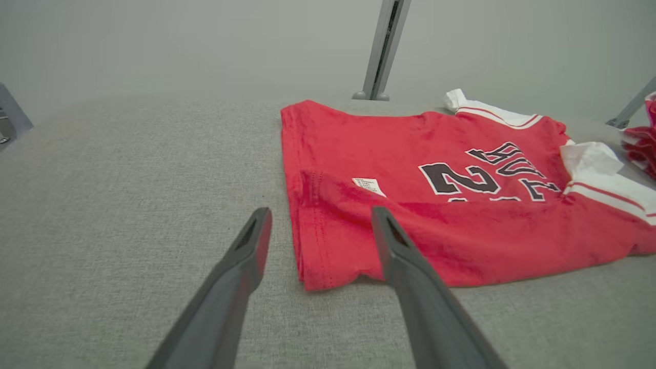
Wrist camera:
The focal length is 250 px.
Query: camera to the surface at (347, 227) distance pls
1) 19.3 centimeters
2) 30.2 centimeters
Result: 1)
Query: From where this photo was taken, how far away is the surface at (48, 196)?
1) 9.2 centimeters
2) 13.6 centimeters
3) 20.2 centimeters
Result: 3)
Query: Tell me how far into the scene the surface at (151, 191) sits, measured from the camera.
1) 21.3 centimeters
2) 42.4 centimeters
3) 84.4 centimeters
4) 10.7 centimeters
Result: 1)
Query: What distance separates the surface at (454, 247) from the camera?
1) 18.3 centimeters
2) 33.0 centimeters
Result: 1)
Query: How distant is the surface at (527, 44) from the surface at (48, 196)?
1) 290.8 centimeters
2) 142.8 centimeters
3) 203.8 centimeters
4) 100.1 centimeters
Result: 4)
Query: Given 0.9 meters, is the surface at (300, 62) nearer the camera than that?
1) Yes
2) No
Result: 1)
